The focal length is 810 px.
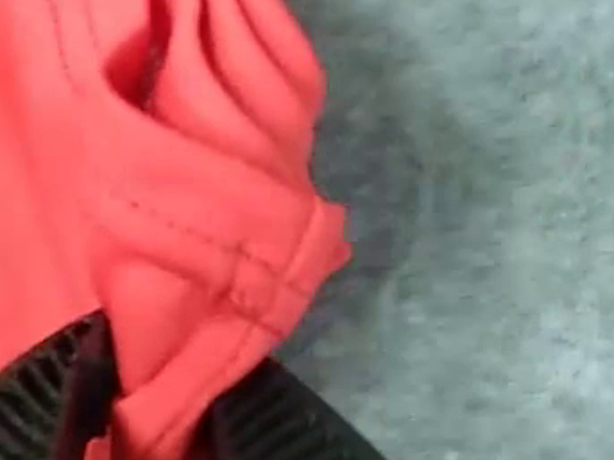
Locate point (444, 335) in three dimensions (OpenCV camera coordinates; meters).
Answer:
(0.028, 0.021, 0.169)

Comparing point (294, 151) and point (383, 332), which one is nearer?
point (294, 151)

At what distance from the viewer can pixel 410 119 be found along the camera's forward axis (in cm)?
16.2

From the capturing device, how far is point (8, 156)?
0.451ft

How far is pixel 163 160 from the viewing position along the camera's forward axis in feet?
0.39

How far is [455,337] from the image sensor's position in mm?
169

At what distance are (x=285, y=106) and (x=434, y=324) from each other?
0.07m

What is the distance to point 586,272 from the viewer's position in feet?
0.54

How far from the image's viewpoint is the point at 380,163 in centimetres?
16.4

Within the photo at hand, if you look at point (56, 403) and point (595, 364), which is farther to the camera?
point (595, 364)

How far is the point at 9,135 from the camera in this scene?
13.6 centimetres

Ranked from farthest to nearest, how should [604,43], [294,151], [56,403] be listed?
[604,43]
[294,151]
[56,403]

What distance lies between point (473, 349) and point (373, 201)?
0.118 ft

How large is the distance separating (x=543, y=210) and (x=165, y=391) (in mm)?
85

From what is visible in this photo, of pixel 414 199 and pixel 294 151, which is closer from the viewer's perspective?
pixel 294 151

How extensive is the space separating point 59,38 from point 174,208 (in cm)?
3.6

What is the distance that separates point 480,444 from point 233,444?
8.5 cm

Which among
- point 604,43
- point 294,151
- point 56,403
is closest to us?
point 56,403

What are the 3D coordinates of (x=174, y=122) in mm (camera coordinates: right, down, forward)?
(-20, -16, 122)

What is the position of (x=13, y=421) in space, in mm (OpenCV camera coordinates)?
(-36, 23, 96)

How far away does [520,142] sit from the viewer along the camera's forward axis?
16.1 cm

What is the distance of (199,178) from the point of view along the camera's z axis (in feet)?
0.39

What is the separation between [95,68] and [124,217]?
0.081 feet
